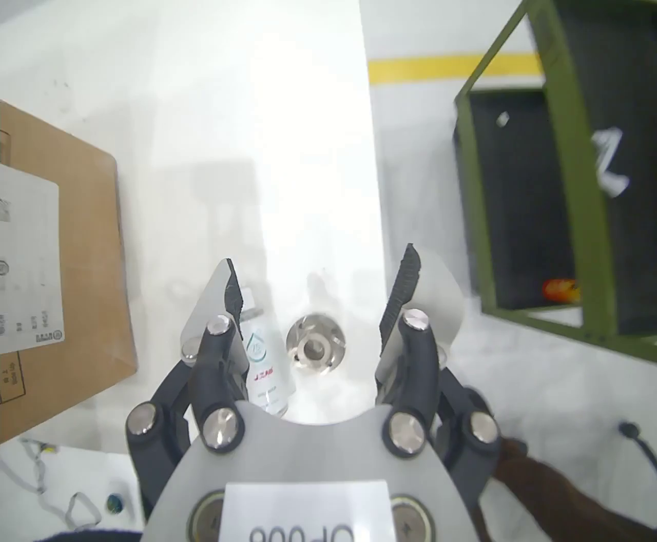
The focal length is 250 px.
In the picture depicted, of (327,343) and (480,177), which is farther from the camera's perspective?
(480,177)

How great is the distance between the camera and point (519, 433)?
2.512ft

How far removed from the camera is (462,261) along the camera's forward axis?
2.632ft

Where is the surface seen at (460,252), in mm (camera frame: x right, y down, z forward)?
(484, -35, 803)

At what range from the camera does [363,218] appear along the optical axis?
234 mm

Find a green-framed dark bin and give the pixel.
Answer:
(564, 205)

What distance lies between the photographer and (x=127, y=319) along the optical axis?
256mm

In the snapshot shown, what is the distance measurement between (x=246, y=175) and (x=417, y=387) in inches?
9.44

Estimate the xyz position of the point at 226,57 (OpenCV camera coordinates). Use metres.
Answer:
(-0.094, -0.218, 0.250)

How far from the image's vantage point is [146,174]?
0.260m

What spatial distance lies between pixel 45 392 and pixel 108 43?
0.373m

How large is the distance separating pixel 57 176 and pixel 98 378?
0.182m

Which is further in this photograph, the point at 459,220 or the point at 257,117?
the point at 459,220

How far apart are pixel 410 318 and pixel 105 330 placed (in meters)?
0.274

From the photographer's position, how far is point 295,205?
0.793 feet

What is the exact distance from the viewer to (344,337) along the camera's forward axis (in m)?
0.229

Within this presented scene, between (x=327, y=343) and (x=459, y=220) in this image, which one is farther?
(x=459, y=220)

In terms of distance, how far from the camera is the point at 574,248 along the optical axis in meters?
0.388

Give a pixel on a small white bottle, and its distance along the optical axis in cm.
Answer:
(264, 359), 21.4 cm
